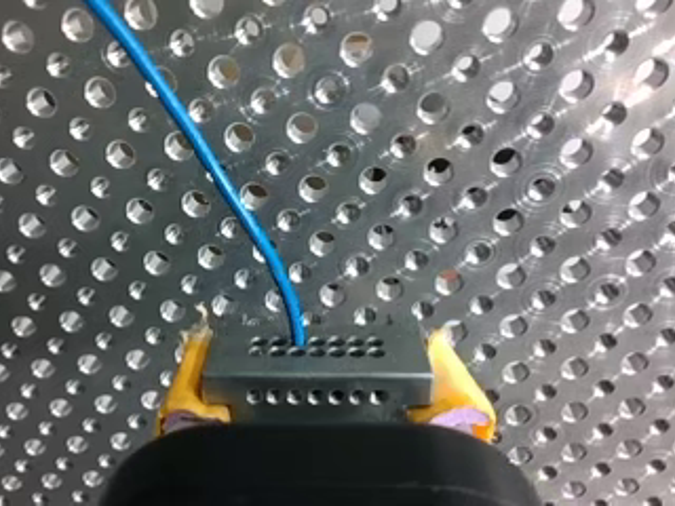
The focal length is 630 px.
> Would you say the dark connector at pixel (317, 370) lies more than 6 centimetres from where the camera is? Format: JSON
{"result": true}
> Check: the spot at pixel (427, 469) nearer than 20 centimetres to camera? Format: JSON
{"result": true}
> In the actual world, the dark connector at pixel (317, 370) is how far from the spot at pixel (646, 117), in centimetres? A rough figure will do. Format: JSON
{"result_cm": 14}
